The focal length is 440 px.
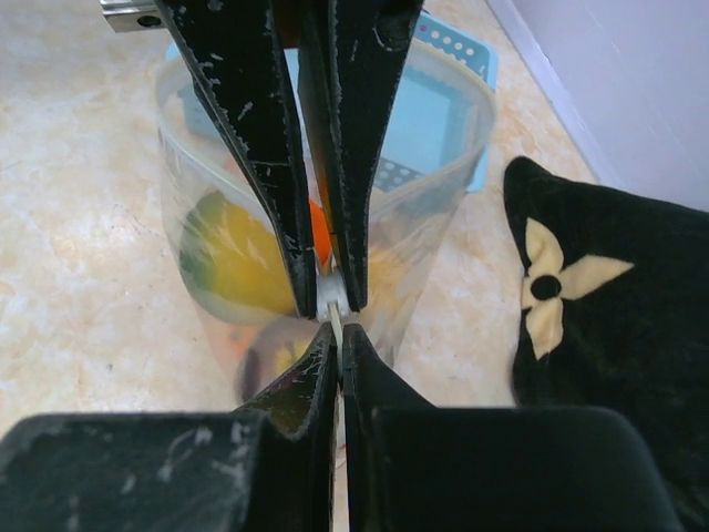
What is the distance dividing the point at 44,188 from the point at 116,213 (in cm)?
6.0

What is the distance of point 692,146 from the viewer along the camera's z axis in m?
0.52

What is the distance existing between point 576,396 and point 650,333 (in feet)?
0.26

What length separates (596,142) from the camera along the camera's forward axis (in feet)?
2.03

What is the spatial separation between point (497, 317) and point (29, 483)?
1.531 ft

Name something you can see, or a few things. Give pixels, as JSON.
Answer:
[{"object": "bag", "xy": [443, 188]}]

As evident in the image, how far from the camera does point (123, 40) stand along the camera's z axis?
0.44 metres

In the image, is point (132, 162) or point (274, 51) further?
point (132, 162)

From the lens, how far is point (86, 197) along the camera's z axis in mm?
371

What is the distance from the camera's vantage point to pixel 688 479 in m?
0.29

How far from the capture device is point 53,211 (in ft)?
1.18

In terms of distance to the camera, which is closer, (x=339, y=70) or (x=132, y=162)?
(x=339, y=70)

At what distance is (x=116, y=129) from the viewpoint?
40.1 centimetres

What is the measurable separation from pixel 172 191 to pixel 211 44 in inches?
13.20

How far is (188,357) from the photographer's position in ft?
1.16

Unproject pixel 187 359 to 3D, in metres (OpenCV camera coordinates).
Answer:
(-0.135, 0.073, 0.351)

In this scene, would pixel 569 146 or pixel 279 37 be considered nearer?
pixel 279 37

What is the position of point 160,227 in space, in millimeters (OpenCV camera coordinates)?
(-172, -37, 382)
